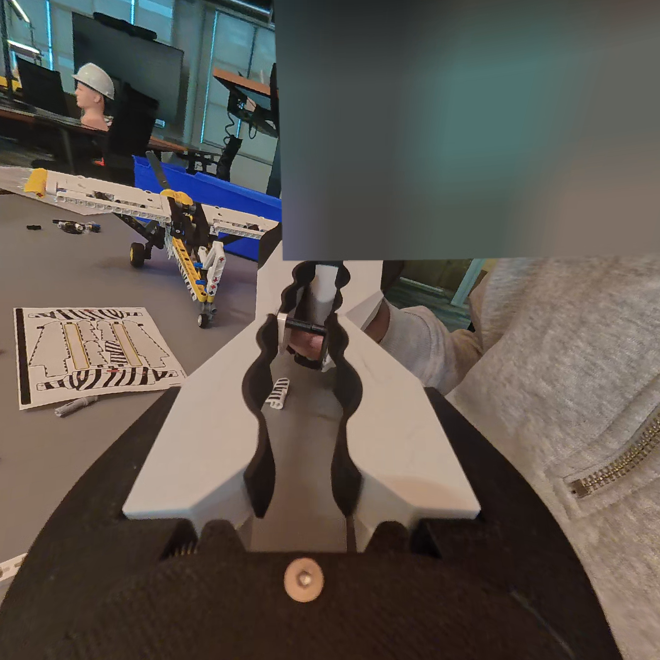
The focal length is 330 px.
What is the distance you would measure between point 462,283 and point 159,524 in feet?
14.709

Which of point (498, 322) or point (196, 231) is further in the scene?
point (196, 231)

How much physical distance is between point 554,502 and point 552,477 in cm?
1.1

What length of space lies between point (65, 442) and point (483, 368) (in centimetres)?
27.0

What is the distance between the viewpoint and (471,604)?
4.6 cm

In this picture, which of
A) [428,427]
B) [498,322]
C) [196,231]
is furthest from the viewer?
[196,231]

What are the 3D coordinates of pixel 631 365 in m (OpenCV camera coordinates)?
(0.124, 0.015, 0.147)

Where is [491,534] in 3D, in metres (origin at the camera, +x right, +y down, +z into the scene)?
(0.029, 0.037, 0.060)

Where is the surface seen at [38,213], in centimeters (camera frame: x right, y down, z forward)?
(-45.0, -17.7, 49.8)

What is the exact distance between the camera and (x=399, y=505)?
0.063 m

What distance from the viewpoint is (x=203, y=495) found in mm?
62

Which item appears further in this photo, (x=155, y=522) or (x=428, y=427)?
(x=428, y=427)

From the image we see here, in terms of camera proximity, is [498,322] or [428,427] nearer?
[428,427]

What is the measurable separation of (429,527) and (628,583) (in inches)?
4.42

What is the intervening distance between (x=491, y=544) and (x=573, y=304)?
0.170 meters

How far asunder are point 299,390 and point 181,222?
0.773ft

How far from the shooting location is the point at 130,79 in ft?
16.173

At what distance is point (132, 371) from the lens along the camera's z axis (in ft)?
0.803

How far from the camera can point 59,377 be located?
215 mm

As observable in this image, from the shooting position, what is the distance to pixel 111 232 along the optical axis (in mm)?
529

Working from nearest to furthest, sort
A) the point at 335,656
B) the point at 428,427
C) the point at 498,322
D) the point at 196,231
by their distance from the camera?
1. the point at 335,656
2. the point at 428,427
3. the point at 498,322
4. the point at 196,231

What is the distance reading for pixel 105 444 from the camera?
0.186m

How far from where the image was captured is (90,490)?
2.42 inches
